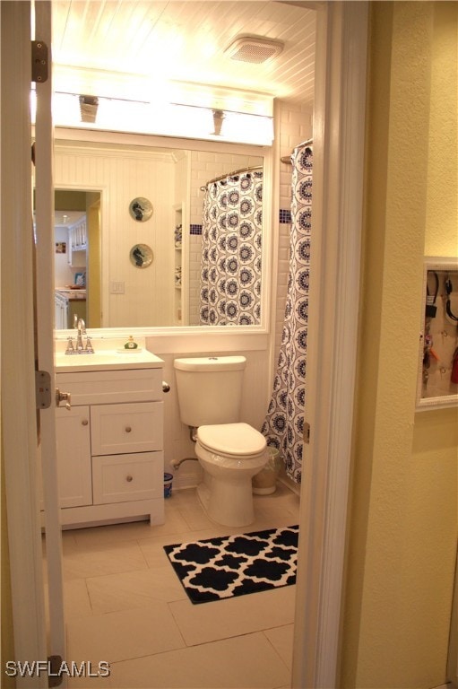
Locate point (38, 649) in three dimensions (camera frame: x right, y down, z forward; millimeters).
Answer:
(-479, 770, 1400)

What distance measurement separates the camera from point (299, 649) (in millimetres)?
1622

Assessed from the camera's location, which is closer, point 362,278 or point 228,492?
point 362,278

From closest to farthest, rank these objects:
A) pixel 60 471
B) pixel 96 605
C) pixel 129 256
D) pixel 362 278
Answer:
1. pixel 362 278
2. pixel 96 605
3. pixel 60 471
4. pixel 129 256

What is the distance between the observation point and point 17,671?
1.37 m

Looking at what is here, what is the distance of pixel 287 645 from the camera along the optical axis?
79.5 inches

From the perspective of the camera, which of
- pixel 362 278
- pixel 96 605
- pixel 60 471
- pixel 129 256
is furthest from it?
pixel 129 256

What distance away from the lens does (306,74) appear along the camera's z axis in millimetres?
2871

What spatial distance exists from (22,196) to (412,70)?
1.00m

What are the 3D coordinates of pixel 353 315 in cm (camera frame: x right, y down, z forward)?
(33, -8, 146)

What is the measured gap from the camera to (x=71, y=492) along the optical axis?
2742 mm

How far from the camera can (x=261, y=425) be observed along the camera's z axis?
358 cm

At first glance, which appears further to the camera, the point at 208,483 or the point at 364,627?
the point at 208,483

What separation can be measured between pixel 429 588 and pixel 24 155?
1623mm

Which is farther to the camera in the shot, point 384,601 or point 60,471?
point 60,471

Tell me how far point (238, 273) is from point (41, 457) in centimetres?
221

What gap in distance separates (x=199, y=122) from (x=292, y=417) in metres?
1.78

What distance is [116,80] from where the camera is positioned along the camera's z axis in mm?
2943

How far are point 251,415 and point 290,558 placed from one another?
1.10 metres

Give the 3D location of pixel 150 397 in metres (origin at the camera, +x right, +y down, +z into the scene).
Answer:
(-0.40, 0.27, 2.84)

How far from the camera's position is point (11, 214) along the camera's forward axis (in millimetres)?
1260

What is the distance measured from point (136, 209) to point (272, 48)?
3.80 feet

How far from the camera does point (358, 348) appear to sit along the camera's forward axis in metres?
1.49
